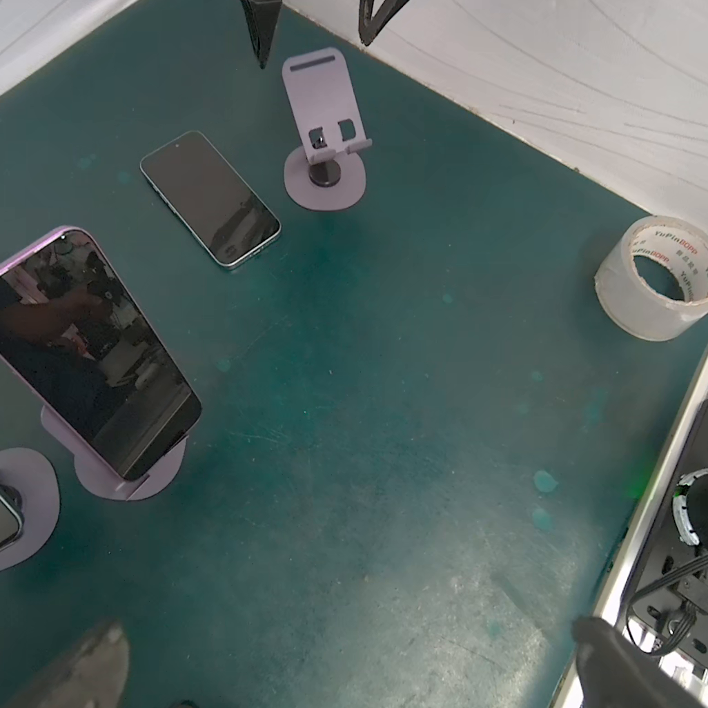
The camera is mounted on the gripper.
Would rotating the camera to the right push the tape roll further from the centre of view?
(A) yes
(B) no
B
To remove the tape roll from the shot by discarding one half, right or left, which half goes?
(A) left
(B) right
B
